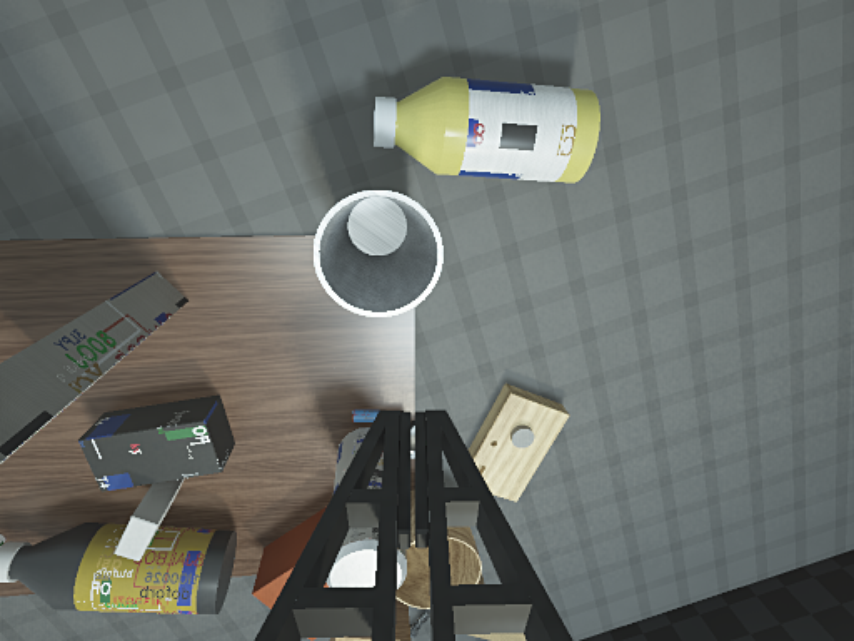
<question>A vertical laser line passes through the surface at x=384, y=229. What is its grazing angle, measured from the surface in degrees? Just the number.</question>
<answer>90</answer>
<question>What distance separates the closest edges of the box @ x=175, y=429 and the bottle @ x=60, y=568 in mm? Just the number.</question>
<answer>51</answer>
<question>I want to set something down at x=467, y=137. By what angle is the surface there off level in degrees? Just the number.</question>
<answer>12</answer>
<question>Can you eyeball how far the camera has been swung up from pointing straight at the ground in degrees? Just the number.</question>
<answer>21</answer>
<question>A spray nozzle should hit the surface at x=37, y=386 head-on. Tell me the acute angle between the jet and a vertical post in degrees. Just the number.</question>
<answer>90</answer>
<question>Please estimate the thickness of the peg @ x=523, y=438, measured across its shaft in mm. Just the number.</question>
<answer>20</answer>
